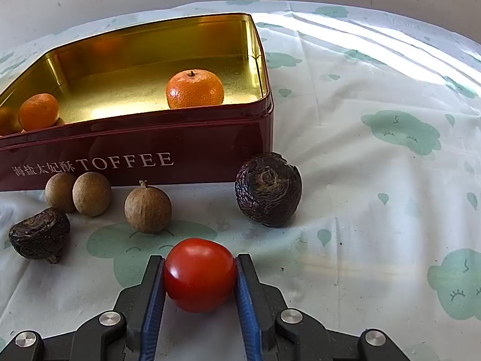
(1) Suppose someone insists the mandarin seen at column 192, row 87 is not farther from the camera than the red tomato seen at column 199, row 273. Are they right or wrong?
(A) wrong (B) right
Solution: A
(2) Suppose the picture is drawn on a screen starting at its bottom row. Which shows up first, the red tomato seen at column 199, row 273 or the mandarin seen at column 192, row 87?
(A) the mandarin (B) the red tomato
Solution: B
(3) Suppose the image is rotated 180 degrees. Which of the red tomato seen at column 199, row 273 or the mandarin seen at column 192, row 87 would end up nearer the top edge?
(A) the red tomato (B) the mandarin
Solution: A
